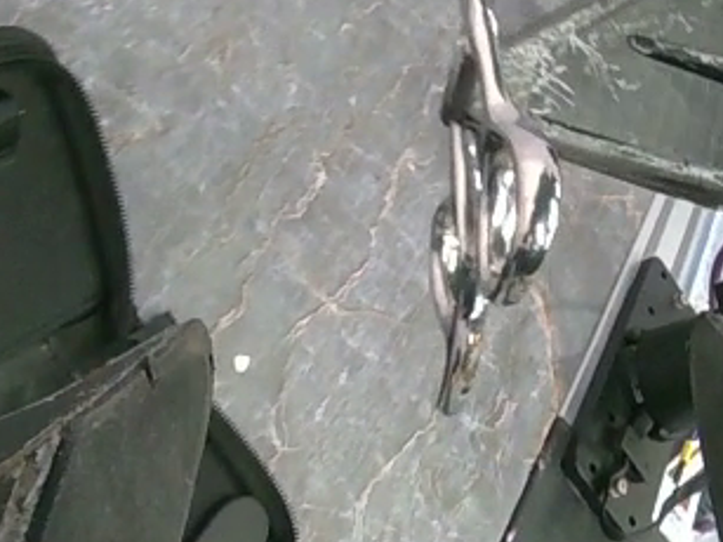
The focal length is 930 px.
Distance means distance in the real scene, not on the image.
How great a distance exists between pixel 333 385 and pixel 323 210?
0.08 metres

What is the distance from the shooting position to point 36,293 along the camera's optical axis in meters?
0.29

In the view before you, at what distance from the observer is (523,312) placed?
0.50 meters

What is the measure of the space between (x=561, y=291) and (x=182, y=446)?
0.42 meters

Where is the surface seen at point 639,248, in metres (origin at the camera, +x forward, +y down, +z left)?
(0.616, -0.015, -0.190)

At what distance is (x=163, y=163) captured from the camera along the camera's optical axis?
368 mm

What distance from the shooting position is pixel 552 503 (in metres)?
0.46

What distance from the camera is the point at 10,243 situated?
0.939ft

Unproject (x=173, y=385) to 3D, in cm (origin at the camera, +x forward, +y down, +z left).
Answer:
(13.1, 1.6, 2.6)

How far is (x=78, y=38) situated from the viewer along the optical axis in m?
0.36

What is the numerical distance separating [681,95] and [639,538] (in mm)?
377

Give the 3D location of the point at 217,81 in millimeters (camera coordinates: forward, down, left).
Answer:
(401, -82, 61)

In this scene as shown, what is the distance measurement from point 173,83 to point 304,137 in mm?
68

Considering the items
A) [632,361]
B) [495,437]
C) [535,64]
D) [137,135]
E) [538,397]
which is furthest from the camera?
[632,361]

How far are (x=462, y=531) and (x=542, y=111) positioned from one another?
28.8cm

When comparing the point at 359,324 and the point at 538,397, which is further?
the point at 538,397

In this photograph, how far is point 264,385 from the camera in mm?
368

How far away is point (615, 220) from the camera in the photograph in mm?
605

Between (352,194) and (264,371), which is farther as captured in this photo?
(352,194)

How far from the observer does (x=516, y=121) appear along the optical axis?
15.7 cm

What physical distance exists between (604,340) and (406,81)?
0.639 feet

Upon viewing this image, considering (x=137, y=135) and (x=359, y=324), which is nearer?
(x=137, y=135)

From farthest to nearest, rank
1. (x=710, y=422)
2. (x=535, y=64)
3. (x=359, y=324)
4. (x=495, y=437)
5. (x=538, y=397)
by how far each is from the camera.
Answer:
(x=538, y=397) > (x=495, y=437) > (x=359, y=324) > (x=535, y=64) > (x=710, y=422)
